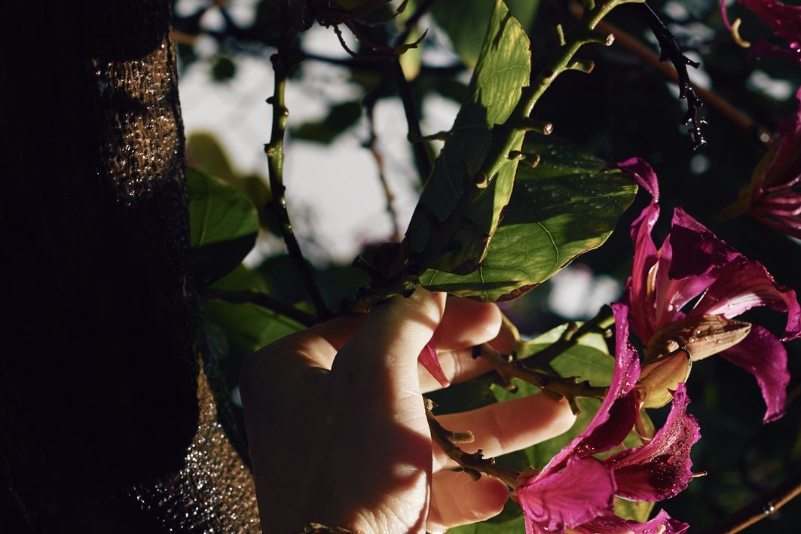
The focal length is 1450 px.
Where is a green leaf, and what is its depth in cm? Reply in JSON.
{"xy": [466, 151], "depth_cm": 52.9}
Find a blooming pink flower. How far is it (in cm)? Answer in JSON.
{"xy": [592, 495], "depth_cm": 50.4}
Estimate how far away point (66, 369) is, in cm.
51.0
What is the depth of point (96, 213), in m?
0.49
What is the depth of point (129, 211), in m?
0.50
